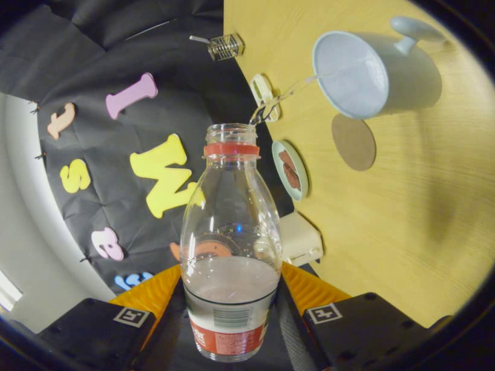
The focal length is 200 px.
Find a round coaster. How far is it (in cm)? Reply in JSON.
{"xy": [352, 136], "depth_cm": 26.4}
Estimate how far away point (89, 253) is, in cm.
103.7
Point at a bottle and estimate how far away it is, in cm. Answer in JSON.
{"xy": [231, 240], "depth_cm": 9.3}
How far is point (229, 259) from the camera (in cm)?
9.2
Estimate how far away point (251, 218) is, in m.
0.097
